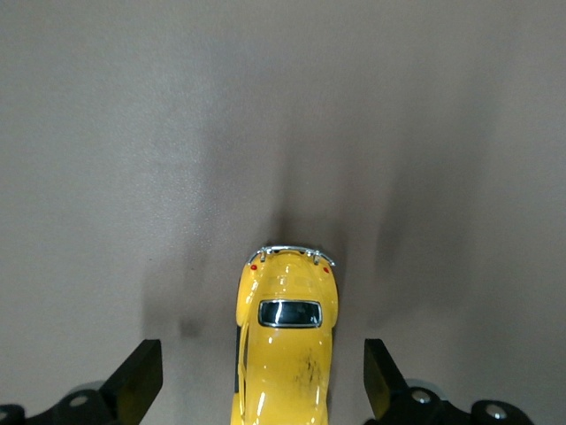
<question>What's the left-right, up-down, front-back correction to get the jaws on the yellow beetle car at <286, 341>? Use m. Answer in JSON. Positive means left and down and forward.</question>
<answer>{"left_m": -0.011, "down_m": -0.020, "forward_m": -0.037}</answer>
